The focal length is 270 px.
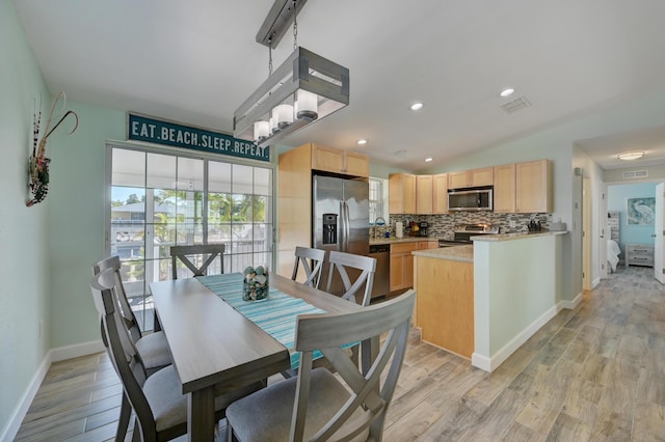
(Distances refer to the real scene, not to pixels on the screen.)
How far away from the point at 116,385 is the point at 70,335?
33.3 inches

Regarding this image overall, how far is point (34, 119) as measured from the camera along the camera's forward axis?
79.2 inches

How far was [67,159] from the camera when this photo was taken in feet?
8.02

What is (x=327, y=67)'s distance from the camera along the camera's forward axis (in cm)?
136

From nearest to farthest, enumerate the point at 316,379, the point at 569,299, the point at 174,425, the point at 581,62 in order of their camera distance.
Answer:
the point at 174,425
the point at 316,379
the point at 581,62
the point at 569,299

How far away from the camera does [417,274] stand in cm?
293

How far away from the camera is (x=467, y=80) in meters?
2.76

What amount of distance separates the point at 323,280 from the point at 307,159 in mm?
1606

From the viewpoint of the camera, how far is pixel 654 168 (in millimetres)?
5078

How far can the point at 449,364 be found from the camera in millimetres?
2410

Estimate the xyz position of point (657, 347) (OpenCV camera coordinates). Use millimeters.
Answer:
(3196, 1243, 2682)

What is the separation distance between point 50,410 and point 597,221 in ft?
26.2

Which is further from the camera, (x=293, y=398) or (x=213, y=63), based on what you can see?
(x=213, y=63)

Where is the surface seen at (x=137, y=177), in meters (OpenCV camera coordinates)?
(-2.02, -0.45, 2.82)

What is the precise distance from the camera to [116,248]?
8.89ft

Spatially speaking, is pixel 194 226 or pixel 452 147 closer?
pixel 194 226

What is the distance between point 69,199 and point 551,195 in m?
5.90

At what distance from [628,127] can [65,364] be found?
6.70m

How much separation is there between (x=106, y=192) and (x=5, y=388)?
1667 millimetres

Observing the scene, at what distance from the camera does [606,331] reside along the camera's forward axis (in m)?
3.08

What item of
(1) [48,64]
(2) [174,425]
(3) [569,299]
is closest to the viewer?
(2) [174,425]

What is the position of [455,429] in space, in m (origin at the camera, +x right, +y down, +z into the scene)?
(0.75, 1.27, 1.66)

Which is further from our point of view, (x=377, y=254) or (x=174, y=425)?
(x=377, y=254)
